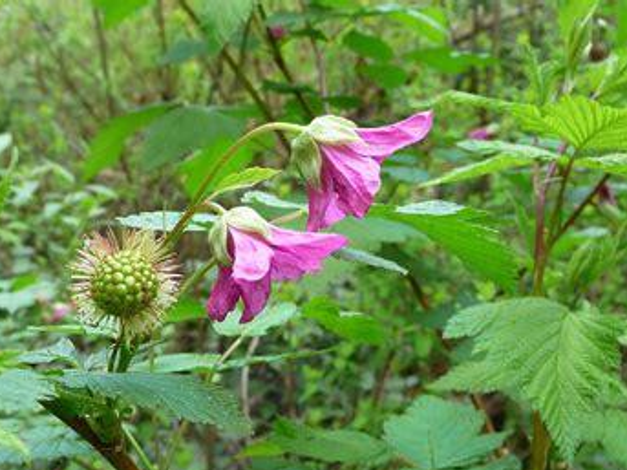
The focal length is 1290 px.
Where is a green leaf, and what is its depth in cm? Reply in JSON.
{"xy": [167, 395], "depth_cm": 25.7}
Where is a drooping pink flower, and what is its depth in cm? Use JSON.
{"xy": [350, 163], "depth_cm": 28.0}
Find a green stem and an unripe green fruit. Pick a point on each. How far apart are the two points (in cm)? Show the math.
Green stem: pixel (216, 170), depth ≈ 27.7 cm
Unripe green fruit: pixel (125, 284), depth ≈ 26.8 cm
Offset across the image ≈ 3.1 cm
Depth offset = 27.7 - 26.8 = 0.9 cm
Distance = √(offset across the image² + depth offset²) = √(3.1² + 0.9²) = 3.2 cm
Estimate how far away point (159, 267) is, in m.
0.277
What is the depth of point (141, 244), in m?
0.276
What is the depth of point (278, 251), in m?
0.272
